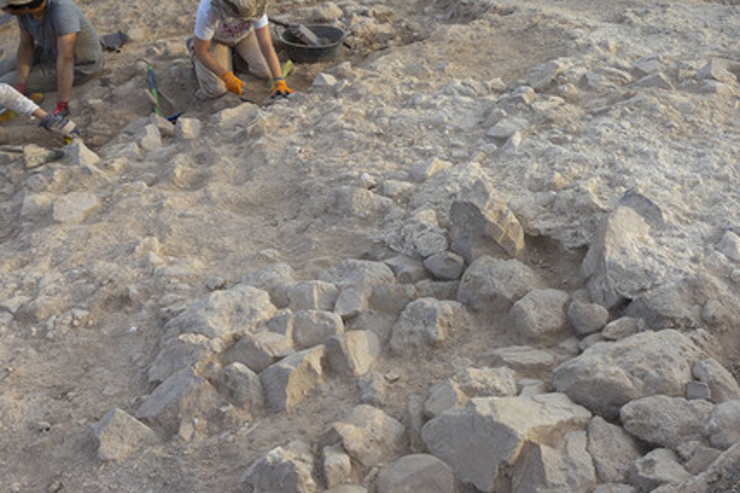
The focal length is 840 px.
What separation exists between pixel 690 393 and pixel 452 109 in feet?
9.11

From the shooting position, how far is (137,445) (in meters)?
3.31

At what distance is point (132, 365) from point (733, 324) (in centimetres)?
242

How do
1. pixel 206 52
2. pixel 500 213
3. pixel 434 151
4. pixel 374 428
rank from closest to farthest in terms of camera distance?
pixel 374 428 → pixel 500 213 → pixel 434 151 → pixel 206 52

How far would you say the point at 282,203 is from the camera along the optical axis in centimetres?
471

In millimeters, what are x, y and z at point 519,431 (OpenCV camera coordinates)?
(489, 594, 2735)

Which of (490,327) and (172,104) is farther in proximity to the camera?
(172,104)

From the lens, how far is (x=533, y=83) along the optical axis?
5.30 meters

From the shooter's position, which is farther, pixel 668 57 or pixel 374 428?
pixel 668 57

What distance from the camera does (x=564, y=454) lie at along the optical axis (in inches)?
107

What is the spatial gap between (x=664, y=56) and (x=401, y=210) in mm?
2364

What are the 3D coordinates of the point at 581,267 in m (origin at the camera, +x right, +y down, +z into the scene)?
(0.94, 0.10, 3.68)

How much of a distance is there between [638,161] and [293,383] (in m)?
2.06

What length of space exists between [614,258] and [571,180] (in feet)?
2.64

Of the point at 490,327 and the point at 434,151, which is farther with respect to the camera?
the point at 434,151

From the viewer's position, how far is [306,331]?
11.8ft

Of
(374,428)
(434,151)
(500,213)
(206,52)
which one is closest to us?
(374,428)

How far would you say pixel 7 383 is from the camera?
12.1 ft

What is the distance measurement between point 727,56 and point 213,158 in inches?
132

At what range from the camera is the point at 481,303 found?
359 cm

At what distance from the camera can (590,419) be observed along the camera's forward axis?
2.85m

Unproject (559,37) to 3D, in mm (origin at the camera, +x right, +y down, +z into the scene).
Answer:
(1383, -1540, 5988)

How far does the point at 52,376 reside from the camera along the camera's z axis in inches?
147
